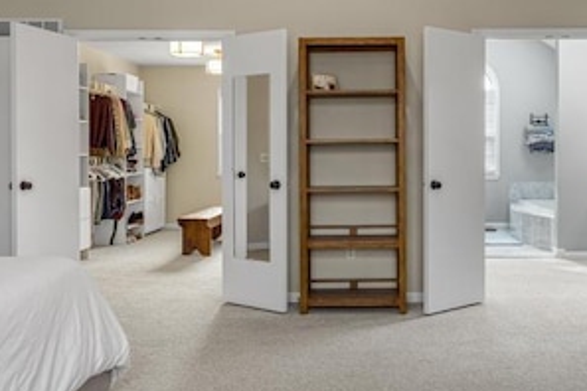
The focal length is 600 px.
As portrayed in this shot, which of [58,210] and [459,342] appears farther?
[58,210]

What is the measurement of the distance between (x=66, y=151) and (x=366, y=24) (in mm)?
2493

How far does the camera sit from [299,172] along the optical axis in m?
4.41

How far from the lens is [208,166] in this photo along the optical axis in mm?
8950

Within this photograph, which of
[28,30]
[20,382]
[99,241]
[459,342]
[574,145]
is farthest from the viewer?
[99,241]

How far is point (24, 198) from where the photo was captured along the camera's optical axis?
14.4ft

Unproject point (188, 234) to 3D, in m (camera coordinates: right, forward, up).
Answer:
(-1.11, 6.75, -0.41)

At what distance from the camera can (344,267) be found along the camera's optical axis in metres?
4.62

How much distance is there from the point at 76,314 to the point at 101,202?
202 inches

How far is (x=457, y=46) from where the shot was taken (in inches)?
164

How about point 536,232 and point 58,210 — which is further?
point 536,232

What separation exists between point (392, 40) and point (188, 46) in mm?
3601

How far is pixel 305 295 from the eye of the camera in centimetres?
430

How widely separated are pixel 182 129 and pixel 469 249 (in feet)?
19.0

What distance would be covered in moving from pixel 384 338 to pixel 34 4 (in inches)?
140

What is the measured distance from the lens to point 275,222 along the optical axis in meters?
4.38

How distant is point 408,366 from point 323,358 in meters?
0.48

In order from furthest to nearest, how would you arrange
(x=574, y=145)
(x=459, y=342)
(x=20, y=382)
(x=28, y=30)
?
1. (x=574, y=145)
2. (x=28, y=30)
3. (x=459, y=342)
4. (x=20, y=382)

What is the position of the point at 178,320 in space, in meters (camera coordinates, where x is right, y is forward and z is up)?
(-0.75, 4.20, -0.83)

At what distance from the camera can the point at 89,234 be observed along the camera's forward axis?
6931mm

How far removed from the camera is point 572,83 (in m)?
6.40

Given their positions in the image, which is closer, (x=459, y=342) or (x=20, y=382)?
(x=20, y=382)

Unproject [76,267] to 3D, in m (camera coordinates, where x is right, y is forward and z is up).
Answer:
(-0.88, 2.62, -0.29)
